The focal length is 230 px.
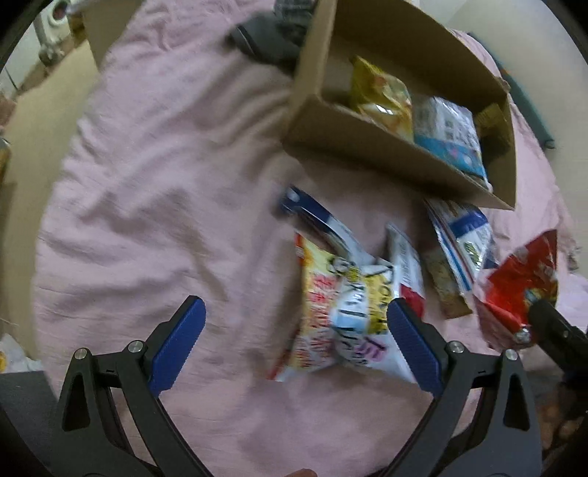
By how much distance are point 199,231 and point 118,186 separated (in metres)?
0.075

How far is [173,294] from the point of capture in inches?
5.38

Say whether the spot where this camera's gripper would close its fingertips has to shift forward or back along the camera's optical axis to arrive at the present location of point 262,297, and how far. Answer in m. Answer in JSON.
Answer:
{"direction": "forward", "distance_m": 0.020}

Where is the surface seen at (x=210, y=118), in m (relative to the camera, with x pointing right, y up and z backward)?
(-0.079, 0.110, -0.181)

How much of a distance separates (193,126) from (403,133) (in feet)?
0.622

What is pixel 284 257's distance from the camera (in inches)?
6.39

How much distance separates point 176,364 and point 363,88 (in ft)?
0.780

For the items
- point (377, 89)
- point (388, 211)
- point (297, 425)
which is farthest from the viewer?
point (388, 211)

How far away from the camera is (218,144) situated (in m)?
0.177

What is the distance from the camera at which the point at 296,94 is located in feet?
0.550

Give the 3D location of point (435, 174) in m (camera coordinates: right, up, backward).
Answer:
(0.121, 0.053, -0.163)

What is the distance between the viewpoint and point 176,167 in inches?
5.98

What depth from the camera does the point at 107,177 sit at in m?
0.128

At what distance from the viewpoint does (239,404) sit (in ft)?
0.396

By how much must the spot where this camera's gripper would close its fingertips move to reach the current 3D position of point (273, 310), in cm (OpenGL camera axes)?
(-1.4, -1.7, -2.0)

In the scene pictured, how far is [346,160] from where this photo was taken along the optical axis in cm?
20.0

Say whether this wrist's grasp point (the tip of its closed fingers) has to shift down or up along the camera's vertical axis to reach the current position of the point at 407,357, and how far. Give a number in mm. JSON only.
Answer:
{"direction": "down", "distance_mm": 18}

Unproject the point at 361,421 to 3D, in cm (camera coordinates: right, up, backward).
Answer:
(5.4, -15.1, -13.2)

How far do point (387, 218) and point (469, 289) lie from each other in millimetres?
107

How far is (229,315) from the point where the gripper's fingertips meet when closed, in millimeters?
50

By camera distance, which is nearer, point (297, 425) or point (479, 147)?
point (297, 425)

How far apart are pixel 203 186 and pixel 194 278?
6.5cm

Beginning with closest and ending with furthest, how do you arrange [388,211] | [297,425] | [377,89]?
[297,425], [377,89], [388,211]

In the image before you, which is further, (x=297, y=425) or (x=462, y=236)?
(x=462, y=236)

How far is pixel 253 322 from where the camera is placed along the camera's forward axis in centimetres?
14.5

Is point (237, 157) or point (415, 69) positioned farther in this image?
point (415, 69)

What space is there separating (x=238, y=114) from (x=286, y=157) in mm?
67
